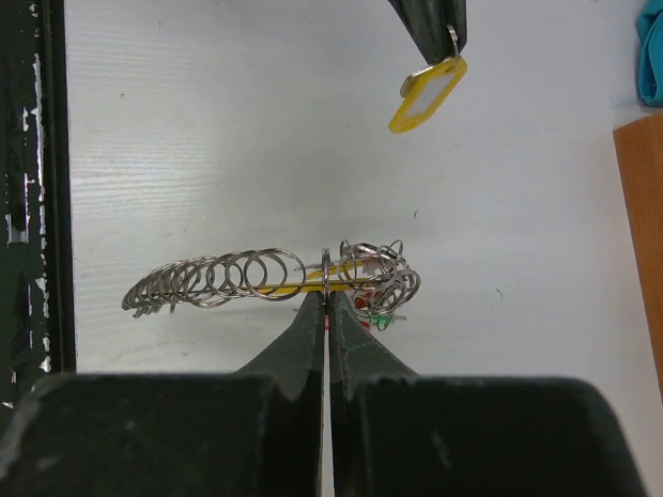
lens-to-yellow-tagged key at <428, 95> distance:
6.5 inches
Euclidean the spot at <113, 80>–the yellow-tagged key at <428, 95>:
8.8 inches
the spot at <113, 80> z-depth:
11.0 inches
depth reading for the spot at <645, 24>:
15.4 inches
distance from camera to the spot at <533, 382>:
1.3 inches
